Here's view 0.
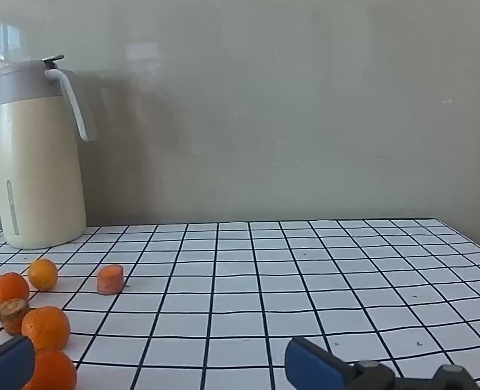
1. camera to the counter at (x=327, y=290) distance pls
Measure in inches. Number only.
14.8
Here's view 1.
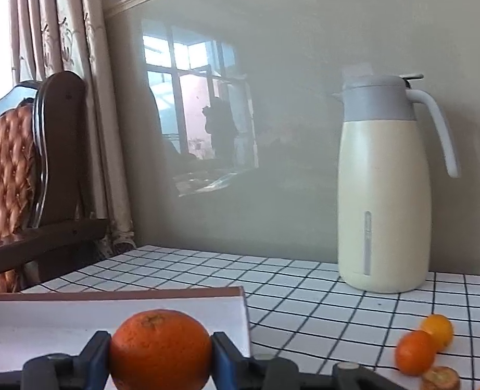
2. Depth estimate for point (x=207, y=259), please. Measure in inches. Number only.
26.6
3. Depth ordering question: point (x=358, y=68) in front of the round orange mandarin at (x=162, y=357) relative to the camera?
No
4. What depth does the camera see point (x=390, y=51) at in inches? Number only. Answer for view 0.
23.5
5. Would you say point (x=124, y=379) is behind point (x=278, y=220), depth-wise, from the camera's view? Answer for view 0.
No
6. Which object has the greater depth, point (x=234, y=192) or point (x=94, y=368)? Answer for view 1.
point (x=234, y=192)
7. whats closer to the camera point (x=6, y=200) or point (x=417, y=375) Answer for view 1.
point (x=417, y=375)
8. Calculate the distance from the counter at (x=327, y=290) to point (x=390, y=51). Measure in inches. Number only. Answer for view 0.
17.4
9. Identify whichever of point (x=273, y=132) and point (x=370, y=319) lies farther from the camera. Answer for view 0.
point (x=273, y=132)
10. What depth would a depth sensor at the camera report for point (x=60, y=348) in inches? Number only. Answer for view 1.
13.8
